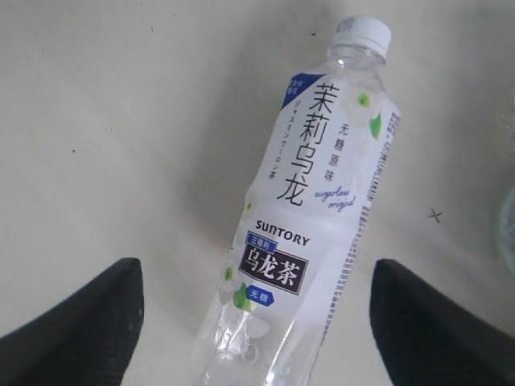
**Question:** does the gripper's pointing line pass within 0.52 in of the white label
(yes/no)
**Answer:** No

**Question:** Is the gripper going to be short of the white label even after moving 3 in in the direction it points? (yes/no)
**Answer:** No

